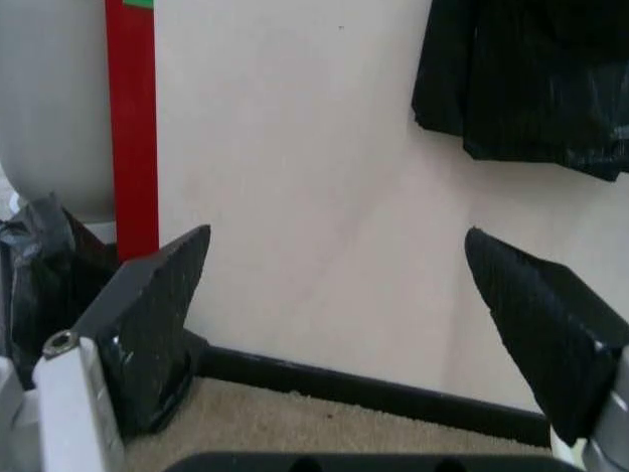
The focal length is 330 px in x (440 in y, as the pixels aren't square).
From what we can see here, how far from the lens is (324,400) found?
623 millimetres

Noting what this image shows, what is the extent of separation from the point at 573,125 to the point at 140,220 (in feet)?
2.510

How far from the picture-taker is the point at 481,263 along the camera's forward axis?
0.114 metres

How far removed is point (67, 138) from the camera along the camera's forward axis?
28.30 inches

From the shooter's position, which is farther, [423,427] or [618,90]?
[423,427]

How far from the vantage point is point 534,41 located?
1.329ft

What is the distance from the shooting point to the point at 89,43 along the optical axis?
67.2cm

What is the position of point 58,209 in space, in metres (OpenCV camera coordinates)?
(-0.382, -0.029, 0.483)

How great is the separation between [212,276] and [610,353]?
0.569 meters

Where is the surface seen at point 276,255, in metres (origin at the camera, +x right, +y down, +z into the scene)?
(-0.064, 0.025, 0.564)

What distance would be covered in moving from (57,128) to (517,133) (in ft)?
2.887

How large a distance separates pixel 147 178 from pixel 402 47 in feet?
1.723

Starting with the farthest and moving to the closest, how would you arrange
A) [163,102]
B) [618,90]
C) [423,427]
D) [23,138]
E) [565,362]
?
[23,138] → [423,427] → [163,102] → [618,90] → [565,362]

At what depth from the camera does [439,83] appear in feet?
1.481

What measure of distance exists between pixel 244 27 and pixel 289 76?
8.3 cm

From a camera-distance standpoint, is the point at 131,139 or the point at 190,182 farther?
the point at 131,139

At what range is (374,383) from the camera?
2.014 feet

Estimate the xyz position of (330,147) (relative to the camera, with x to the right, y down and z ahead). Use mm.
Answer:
(26, -103, 510)

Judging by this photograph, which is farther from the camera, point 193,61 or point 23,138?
point 23,138

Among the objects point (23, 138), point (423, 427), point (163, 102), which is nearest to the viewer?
point (163, 102)

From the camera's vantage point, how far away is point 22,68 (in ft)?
2.177

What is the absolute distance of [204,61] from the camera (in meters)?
0.490

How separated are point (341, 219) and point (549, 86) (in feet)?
1.007
